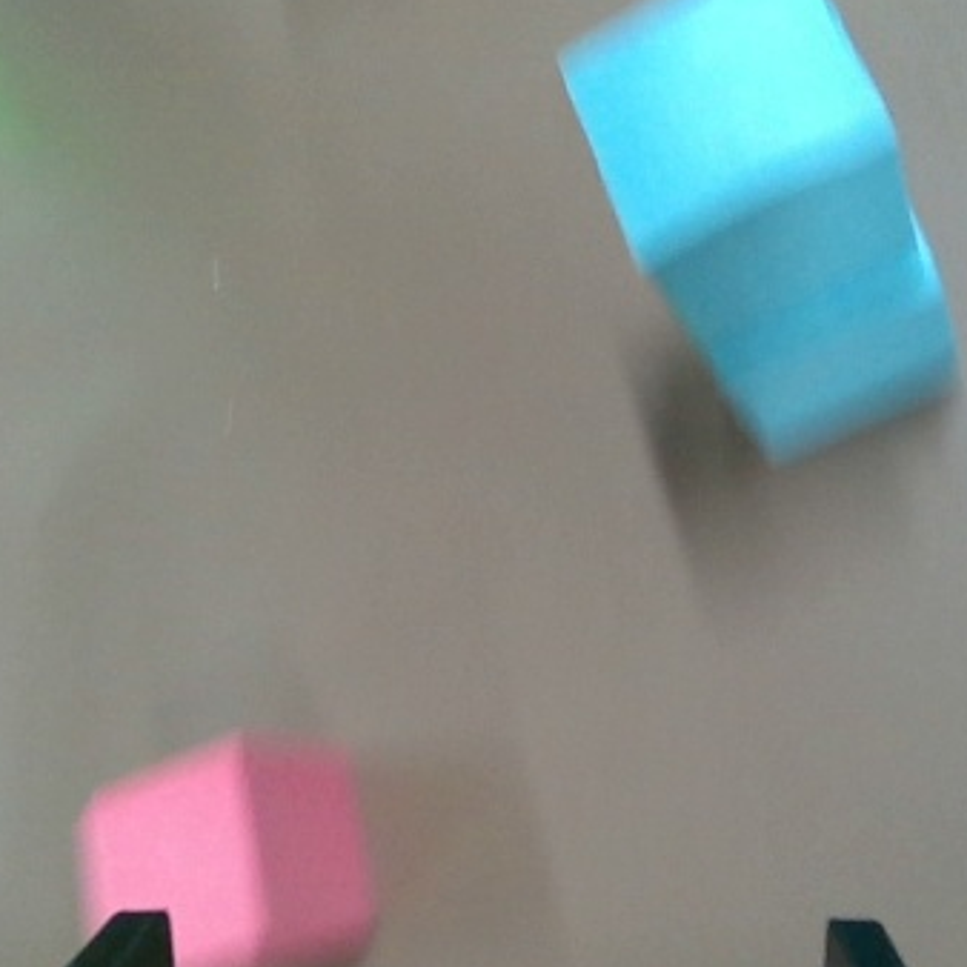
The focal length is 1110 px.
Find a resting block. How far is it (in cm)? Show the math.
Position in the image: (736, 127)
Edge pixels: (641, 265), (897, 137)
Apparent size = √((897 − 641)² + (265 − 137)²) = 286 px
Physical size ≈ 6.1 cm
Depth = focal length × physical size / apparent size = 1110 × 6.1 / 286 = 23.7 cm
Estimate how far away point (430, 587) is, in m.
0.385
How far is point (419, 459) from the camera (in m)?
0.400
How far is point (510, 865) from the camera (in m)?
0.350
